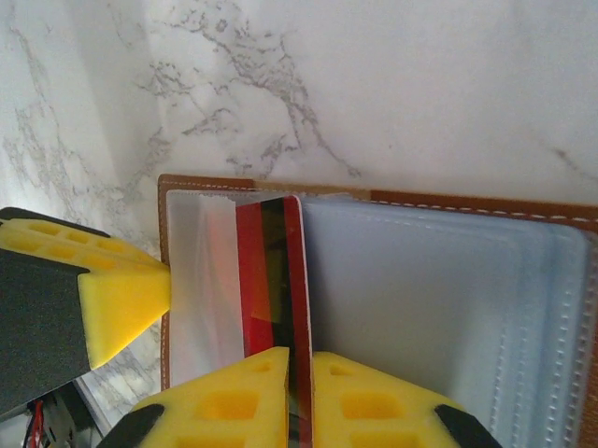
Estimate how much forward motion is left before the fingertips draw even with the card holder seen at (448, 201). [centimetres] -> 0.6 cm
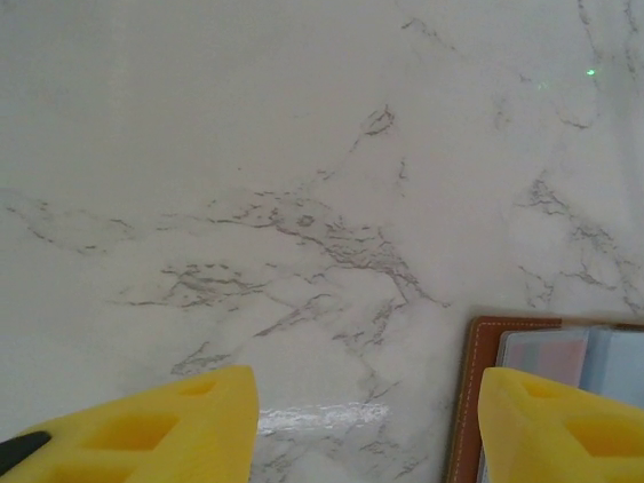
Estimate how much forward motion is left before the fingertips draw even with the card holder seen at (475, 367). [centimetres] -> 7.2 cm
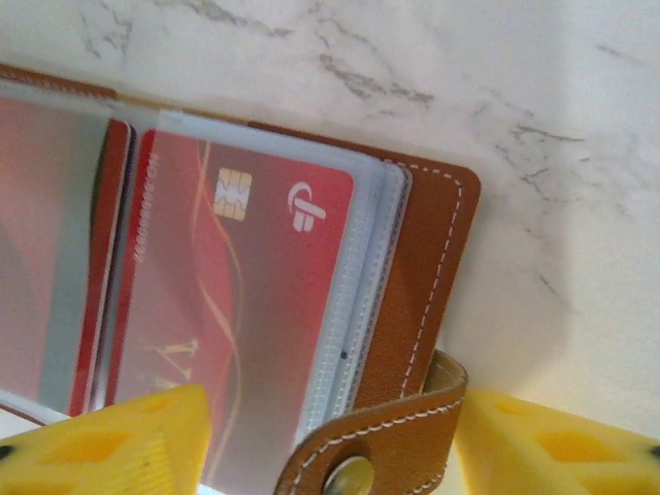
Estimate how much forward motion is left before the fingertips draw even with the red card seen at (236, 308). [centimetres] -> 1.2 cm
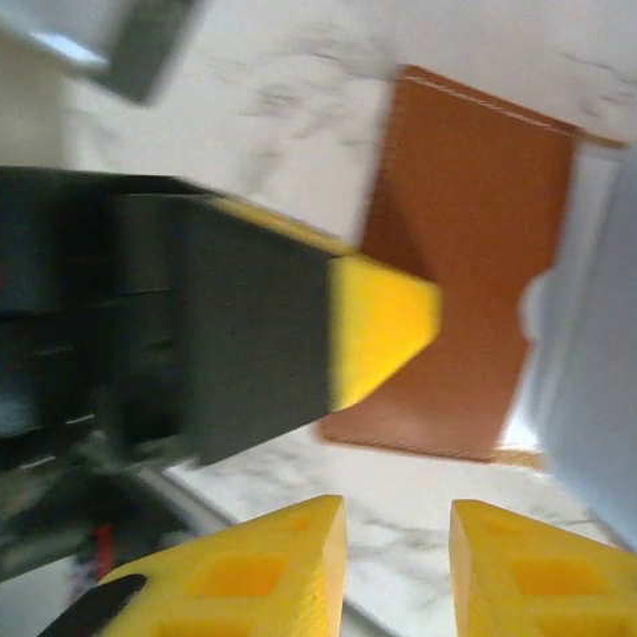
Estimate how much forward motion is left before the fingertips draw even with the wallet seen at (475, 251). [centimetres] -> 8.2 cm
